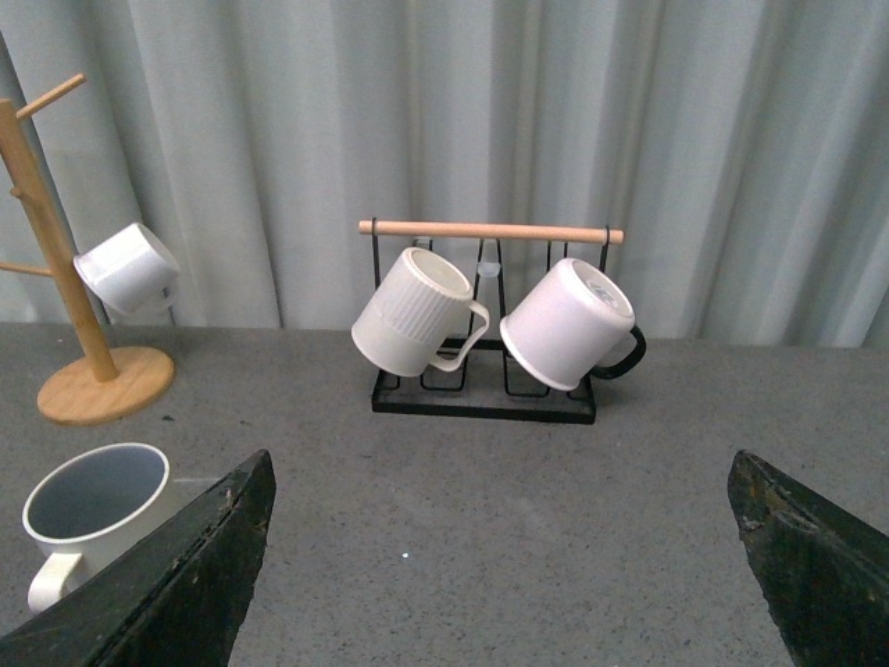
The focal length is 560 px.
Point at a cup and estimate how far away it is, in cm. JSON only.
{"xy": [421, 302], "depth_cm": 47.7}
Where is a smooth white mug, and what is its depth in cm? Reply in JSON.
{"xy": [113, 493], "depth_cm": 38.4}
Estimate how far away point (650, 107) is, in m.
0.59
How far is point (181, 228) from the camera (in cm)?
63.3
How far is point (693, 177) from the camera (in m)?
0.60
